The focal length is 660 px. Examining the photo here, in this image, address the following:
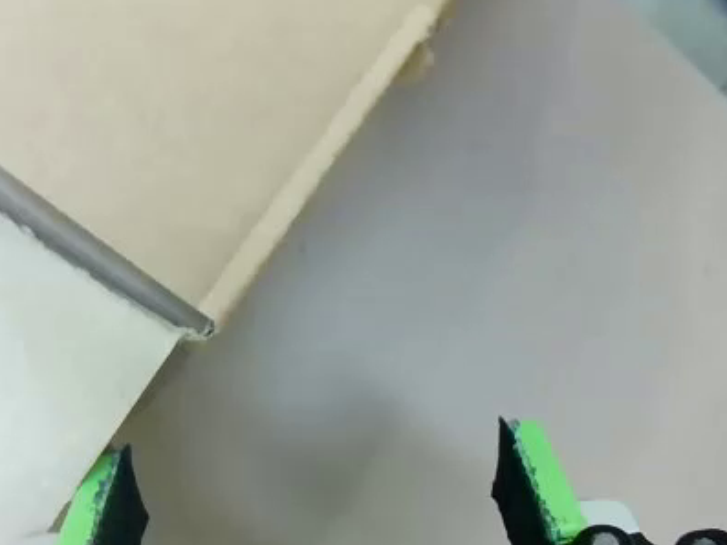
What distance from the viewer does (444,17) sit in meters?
0.284

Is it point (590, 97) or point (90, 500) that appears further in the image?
point (590, 97)

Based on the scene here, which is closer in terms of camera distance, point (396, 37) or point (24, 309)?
point (24, 309)

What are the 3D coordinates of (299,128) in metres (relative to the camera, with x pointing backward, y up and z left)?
(-0.149, 0.033, 0.014)

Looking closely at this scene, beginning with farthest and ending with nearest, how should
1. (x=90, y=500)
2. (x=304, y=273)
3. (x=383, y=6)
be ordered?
(x=304, y=273)
(x=383, y=6)
(x=90, y=500)

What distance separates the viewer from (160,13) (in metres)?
0.134

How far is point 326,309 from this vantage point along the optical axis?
0.256 meters

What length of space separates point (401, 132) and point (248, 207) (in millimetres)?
141

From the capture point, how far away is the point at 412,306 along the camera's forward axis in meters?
0.264

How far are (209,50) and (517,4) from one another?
0.673ft

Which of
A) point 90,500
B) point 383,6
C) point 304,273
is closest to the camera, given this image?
point 90,500

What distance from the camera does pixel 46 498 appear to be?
124mm

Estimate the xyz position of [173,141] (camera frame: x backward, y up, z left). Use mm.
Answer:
(-137, 28, 40)

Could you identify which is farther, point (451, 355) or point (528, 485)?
point (451, 355)

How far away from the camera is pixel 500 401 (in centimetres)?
26.7

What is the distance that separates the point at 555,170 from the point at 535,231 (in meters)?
0.030

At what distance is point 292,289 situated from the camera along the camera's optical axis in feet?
0.831

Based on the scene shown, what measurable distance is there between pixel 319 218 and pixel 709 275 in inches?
7.67

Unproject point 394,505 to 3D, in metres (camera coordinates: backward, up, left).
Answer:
(-0.252, -0.091, -0.014)

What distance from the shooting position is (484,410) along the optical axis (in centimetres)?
26.5

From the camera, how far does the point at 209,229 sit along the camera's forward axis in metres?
0.141

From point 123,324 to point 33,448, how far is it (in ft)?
0.110

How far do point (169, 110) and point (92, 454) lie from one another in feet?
0.247
